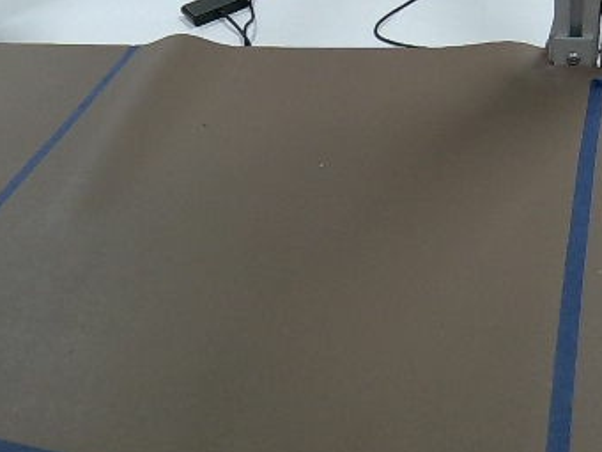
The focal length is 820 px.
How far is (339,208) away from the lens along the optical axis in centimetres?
52.0

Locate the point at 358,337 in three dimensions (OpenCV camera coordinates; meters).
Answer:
(0.031, 0.060, 0.439)

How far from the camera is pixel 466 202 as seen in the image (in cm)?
50.2

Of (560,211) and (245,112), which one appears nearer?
(560,211)

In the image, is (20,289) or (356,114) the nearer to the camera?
(20,289)

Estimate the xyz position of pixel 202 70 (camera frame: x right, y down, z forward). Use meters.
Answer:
(-0.083, -0.131, 0.684)

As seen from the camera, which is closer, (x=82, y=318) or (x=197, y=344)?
(x=197, y=344)

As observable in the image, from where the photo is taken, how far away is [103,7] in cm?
107.3

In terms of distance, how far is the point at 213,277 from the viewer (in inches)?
19.43

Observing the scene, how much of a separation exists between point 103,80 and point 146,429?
374 millimetres

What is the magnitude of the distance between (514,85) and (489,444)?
29.6 cm

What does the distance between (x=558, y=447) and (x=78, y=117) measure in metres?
0.457

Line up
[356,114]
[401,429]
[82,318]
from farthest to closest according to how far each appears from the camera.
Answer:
[356,114]
[82,318]
[401,429]

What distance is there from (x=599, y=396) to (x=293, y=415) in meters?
0.147

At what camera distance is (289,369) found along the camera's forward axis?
16.97 inches

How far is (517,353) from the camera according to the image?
412 mm

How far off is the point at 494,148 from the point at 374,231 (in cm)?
10.6

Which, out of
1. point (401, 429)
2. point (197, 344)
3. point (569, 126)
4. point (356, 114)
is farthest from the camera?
point (356, 114)

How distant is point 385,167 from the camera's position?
54.3 centimetres

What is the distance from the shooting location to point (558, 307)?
0.429 meters

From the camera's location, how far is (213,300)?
479 millimetres

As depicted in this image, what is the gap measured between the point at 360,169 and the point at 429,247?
0.091m

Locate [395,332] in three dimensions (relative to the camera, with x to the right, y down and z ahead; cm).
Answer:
(5.0, 5.7, 43.6)
